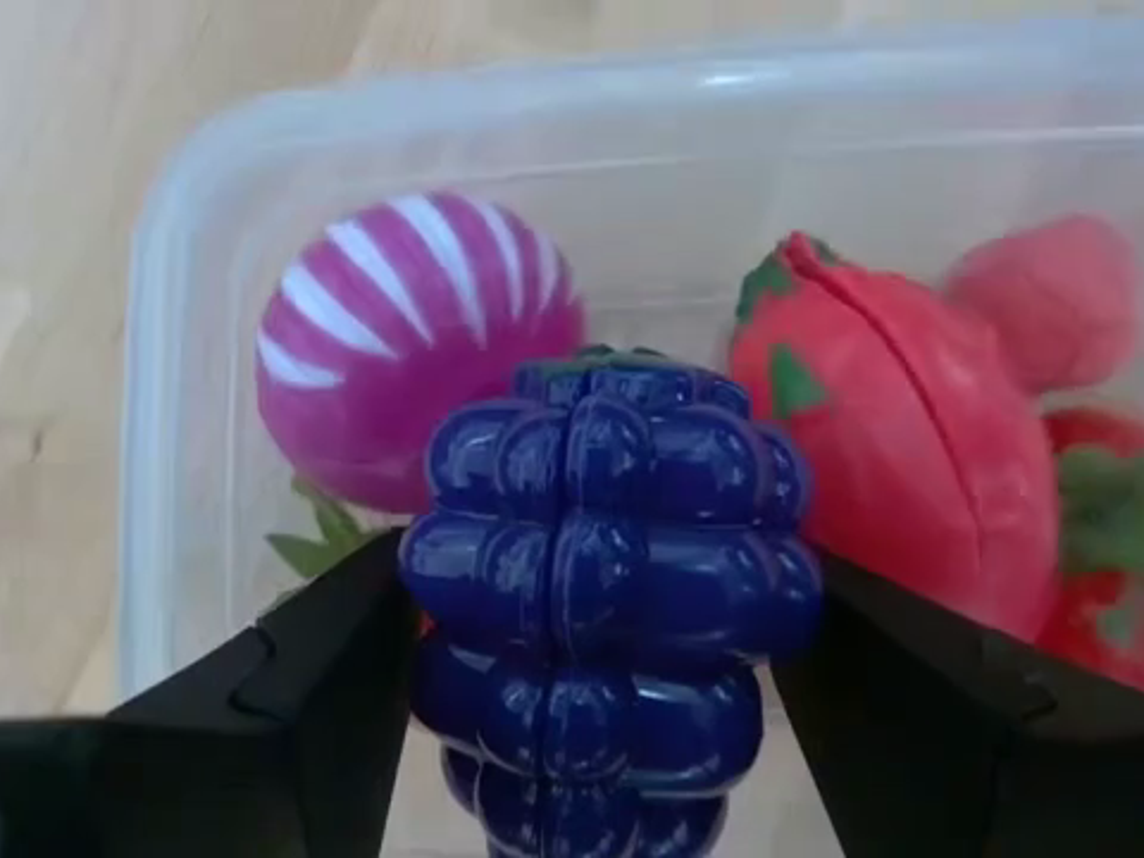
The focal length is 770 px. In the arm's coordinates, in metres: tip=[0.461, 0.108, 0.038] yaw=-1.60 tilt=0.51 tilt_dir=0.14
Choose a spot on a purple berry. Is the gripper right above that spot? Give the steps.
Purple berry: at (601, 594)
Spot straight below the gripper: (601, 570)
Error right in the image ≈ 0.000 m
Error up in the image ≈ -0.002 m
Image right, in the arm's axes = (cos(yaw), sin(yaw)) = (cos(-1.60), sin(-1.60)) = (-0.029, -1.000)
Image up, in the arm's axes = (-sin(yaw), cos(yaw)) = (1.000, -0.029)
Move = error right × image right + error up × image up = 0.000 × (-0.029, -1.000) + (-0.002) × (1.000, -0.029) = (-0.002, 0.000) m
Goal = tip + move = (0.461, 0.108) + (-0.002, 0.000) = (0.459, 0.108) m
Distance to move = √((-0.002)² + 0.000²) = 0.002 m
Lined up (within 0.02 m)? 0.002 < 0.02, so yes
